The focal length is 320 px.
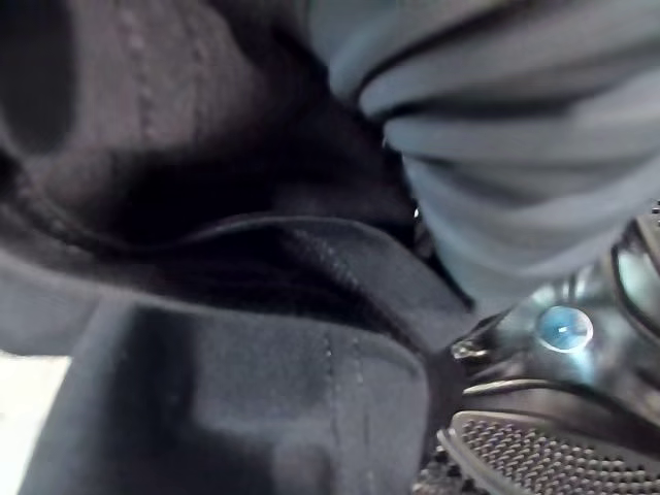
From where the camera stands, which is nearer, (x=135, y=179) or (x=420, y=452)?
(x=135, y=179)

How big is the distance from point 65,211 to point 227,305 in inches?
1.54

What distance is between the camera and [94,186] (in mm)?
70

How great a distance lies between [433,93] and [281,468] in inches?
3.93

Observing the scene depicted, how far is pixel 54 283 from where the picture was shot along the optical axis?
2.77 inches

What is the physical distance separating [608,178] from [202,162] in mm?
92

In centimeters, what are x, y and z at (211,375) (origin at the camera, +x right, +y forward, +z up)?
(-3.5, 9.0, -3.1)

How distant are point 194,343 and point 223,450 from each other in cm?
3.0

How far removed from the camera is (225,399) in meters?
0.090

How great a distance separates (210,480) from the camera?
0.086m

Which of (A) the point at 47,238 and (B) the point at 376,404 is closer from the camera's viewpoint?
(A) the point at 47,238

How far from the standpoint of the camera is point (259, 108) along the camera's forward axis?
78mm

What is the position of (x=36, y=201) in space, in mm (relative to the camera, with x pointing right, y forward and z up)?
(-61, 65, 13)

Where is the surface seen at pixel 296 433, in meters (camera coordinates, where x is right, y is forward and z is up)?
(-0.011, 0.090, -0.047)

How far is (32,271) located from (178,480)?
0.061 m

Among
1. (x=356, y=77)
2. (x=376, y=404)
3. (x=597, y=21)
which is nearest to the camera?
(x=597, y=21)

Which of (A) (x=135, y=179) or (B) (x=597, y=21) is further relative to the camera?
(A) (x=135, y=179)

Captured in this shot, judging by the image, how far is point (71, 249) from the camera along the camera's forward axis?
70 mm

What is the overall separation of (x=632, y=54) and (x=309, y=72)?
5.7 centimetres

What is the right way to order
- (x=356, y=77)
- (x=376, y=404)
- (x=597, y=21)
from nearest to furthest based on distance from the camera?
(x=597, y=21) → (x=356, y=77) → (x=376, y=404)

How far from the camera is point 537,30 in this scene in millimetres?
46

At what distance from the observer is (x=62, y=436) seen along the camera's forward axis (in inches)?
3.13

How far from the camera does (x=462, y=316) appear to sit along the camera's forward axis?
92mm
